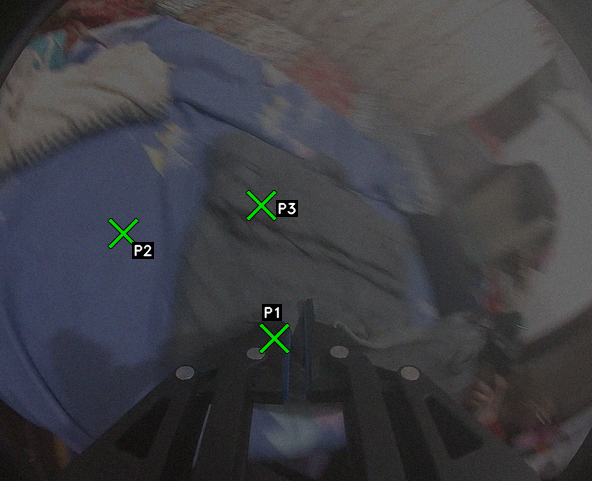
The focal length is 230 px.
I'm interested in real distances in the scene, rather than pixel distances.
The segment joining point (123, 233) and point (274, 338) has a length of 24.6 cm.
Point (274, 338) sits 8.4 cm from the camera.
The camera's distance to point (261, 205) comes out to 30.0 cm.
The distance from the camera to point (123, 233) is 21.5 cm.
